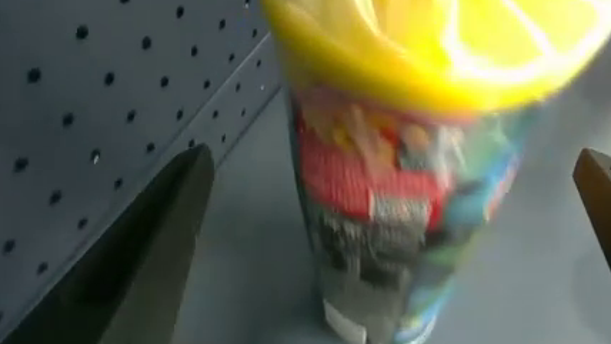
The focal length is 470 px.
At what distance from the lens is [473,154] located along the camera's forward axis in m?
0.098

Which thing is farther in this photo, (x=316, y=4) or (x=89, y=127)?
(x=89, y=127)

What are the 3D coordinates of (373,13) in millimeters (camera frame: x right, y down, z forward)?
(12, -28, 83)

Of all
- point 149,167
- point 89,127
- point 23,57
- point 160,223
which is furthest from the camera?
point 149,167

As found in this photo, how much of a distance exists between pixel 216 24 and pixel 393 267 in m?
0.190

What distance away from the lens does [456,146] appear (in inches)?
3.74

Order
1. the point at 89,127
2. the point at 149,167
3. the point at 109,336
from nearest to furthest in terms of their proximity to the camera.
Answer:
the point at 109,336 → the point at 89,127 → the point at 149,167

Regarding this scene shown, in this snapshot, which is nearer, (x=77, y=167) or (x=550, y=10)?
(x=550, y=10)

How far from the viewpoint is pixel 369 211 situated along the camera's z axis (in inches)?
4.83

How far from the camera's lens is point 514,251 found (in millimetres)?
269

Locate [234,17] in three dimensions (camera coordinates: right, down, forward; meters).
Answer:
(-0.041, -0.092, 0.291)

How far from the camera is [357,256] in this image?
14.7cm

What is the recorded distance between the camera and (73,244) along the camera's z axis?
236mm

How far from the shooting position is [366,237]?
13.5cm

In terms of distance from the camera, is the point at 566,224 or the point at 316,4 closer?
the point at 316,4

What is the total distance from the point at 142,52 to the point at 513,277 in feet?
0.764

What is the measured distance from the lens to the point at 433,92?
0.082 m

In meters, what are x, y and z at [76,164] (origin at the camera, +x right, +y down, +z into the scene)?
(-0.102, -0.003, 0.224)

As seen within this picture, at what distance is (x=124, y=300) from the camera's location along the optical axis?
81 millimetres

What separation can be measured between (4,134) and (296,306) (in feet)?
0.520

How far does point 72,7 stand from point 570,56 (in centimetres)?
18.6

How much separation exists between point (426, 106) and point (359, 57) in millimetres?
15

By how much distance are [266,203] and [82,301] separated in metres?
0.224
